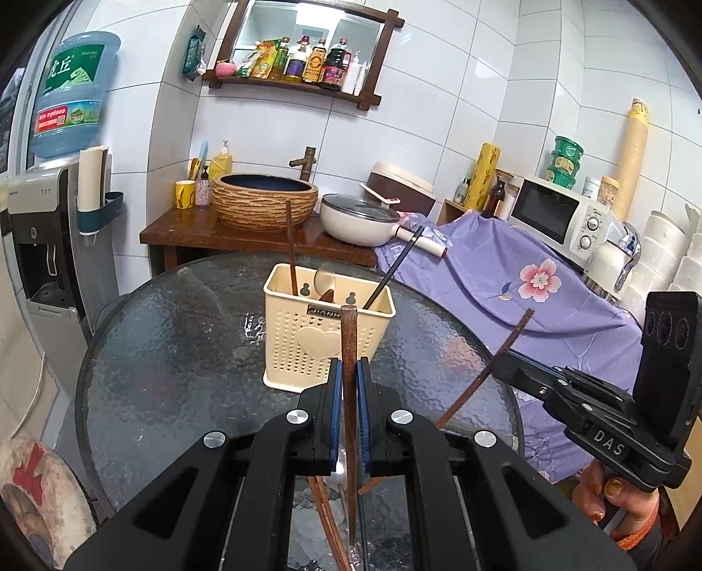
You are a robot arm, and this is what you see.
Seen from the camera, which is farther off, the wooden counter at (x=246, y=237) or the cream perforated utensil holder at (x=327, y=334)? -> Comparing how far the wooden counter at (x=246, y=237) and the cream perforated utensil holder at (x=327, y=334) are from the camera, the farther is the wooden counter.
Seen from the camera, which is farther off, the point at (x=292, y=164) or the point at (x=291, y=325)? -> Comparing how far the point at (x=292, y=164) and the point at (x=291, y=325) are from the camera, the farther is the point at (x=292, y=164).
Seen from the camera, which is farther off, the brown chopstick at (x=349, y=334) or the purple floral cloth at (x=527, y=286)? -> Comparing how far the brown chopstick at (x=349, y=334) and the purple floral cloth at (x=527, y=286) are from the camera, the farther is the purple floral cloth.
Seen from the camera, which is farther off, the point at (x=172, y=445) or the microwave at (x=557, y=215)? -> Comparing how far the point at (x=172, y=445) and the microwave at (x=557, y=215) are from the camera, the farther is the microwave at (x=557, y=215).
